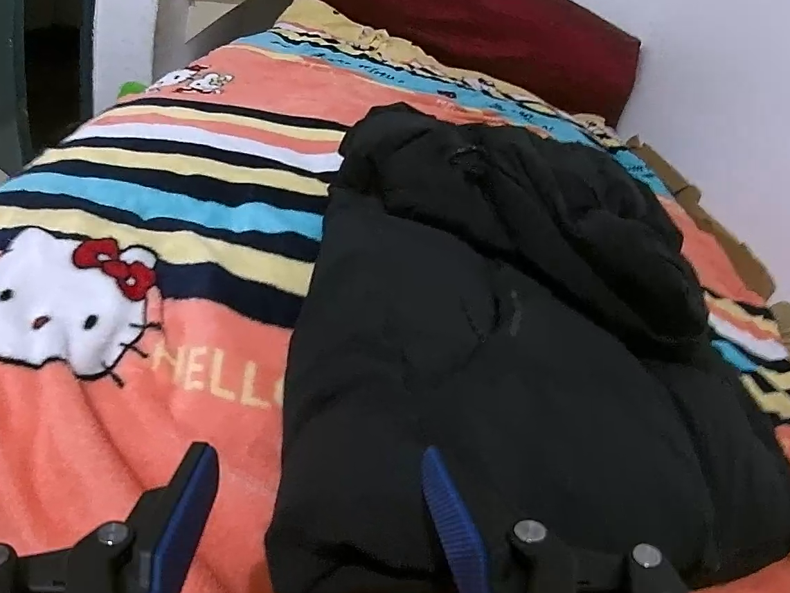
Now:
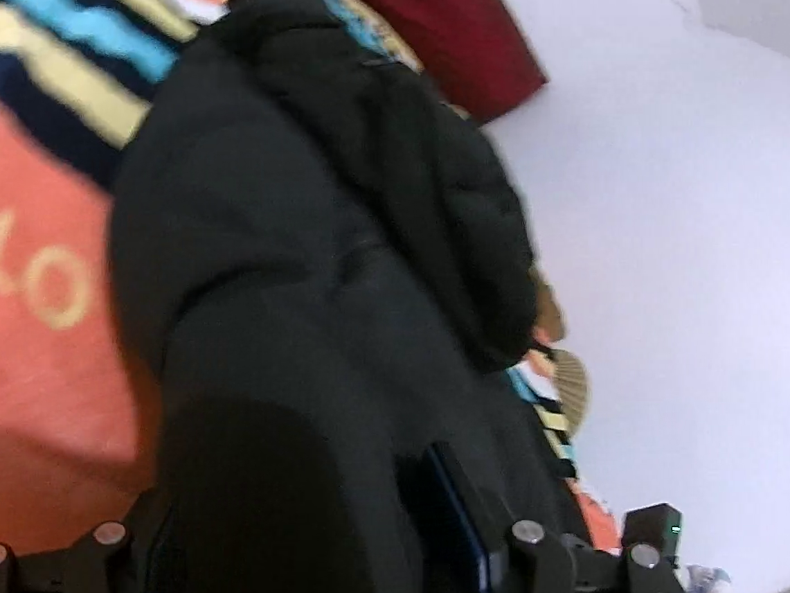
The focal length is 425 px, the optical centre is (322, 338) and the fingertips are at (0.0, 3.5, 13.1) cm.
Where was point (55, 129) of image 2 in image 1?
[260, 304]
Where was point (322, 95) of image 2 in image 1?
[441, 194]
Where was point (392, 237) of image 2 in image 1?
[542, 280]
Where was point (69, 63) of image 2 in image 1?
[250, 251]
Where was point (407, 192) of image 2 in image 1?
[537, 238]
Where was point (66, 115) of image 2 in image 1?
[266, 288]
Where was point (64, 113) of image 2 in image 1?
[263, 288]
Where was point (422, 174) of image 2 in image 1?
[545, 216]
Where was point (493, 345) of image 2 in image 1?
[663, 333]
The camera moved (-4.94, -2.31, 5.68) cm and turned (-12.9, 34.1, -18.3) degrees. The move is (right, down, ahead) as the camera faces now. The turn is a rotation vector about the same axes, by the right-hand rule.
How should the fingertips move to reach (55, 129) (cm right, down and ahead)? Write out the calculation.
Match in image 1: (260, 304)
Lens distortion: too large to triangulate
Depth ≈ 13.7 cm
Right of the camera ≈ -11.3 cm
Down from the camera ≈ -8.8 cm
From the fingertips = (right, down, depth) − fingertips = (-11.3, -8.8, 13.7) − (0.0, 3.5, 13.1) = (-11.3, -12.3, 0.6) cm
Between the fingers? no
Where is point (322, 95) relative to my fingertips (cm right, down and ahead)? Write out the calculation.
Match in image 1: (441, 194)
Lens distortion: too large to triangulate
Depth ≈ 25.7 cm
Right of the camera ≈ 0.1 cm
Down from the camera ≈ -16.6 cm
From the fingertips = (right, down, depth) − fingertips = (0.1, -16.6, 25.7) − (0.0, 3.5, 13.1) = (0.1, -20.1, 12.6) cm
Between the fingers? no
